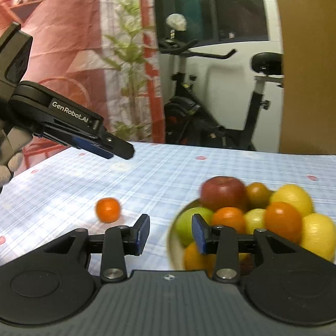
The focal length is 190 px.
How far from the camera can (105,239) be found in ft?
0.259

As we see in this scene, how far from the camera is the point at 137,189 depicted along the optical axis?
348 mm

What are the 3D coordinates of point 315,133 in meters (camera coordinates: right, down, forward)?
(0.457, -0.110, 0.463)

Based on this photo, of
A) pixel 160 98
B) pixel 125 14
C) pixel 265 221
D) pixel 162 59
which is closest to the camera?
pixel 265 221

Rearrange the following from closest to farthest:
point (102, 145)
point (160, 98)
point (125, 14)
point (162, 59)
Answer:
point (102, 145) → point (125, 14) → point (160, 98) → point (162, 59)

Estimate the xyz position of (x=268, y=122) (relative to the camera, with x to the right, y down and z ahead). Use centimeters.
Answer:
(67.4, -30.5, 114.6)

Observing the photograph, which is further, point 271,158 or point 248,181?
point 271,158

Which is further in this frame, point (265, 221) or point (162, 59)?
point (162, 59)

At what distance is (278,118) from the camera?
1.083 m

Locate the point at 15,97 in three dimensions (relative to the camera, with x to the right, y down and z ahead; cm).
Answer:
(-11.5, -5.3, 10.4)

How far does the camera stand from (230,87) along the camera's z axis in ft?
4.174

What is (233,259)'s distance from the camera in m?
0.063

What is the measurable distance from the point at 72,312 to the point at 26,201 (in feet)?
1.307

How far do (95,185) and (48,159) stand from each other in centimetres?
29.9

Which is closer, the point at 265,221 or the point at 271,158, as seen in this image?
the point at 265,221

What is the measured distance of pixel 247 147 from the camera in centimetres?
104.8

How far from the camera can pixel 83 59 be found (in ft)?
2.837

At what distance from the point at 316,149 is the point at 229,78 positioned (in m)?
0.975

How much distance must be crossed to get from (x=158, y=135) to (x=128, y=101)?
1.089 feet

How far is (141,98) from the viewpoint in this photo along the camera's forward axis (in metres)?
1.182

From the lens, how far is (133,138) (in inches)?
48.53

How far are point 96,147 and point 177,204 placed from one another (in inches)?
6.45

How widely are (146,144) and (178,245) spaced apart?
42.7 cm
